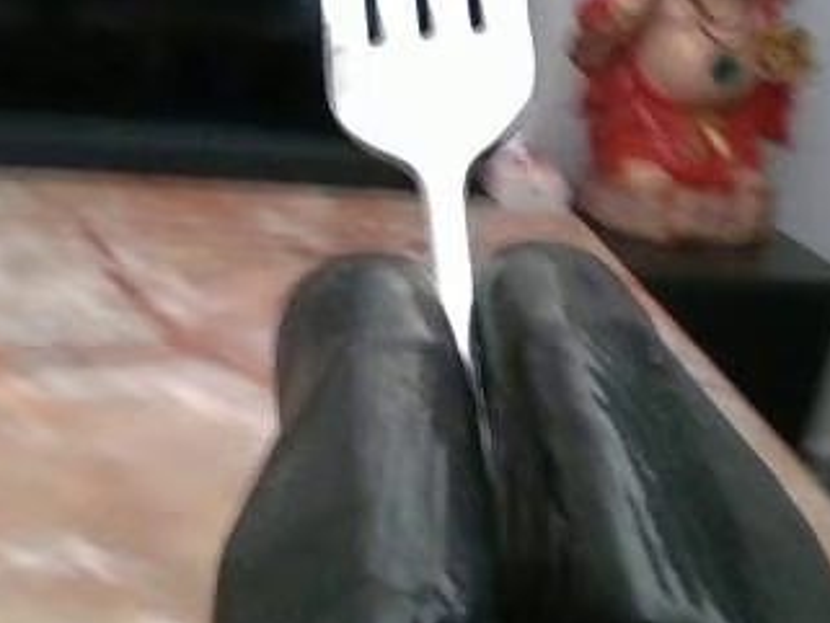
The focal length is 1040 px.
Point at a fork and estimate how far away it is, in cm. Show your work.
Location: (430, 96)
Edges: (326, 57), (530, 37)
Span in the image = sqrt((530 - 326)**2 + (57 - 37)**2) = 205 px
True span ~ 2.3 cm
Distance from the camera = focal length * true span / span in the image = 1040 * 2.3 / 205 = 11.7 cm
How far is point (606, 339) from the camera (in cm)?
7.8
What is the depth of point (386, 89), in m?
0.118
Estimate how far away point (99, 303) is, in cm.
61.5
